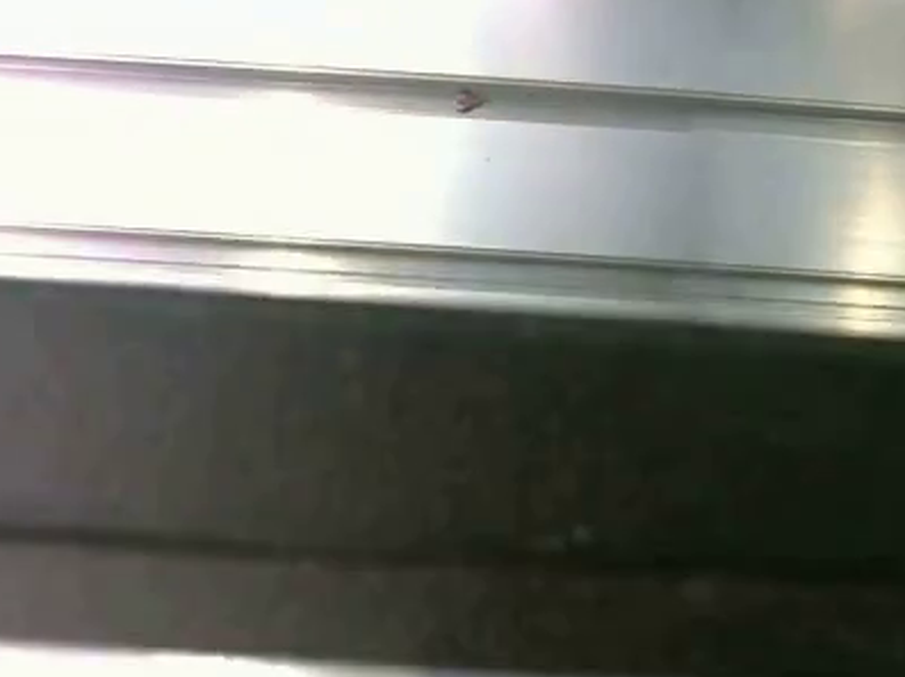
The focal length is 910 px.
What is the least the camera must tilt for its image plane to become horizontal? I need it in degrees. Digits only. 5
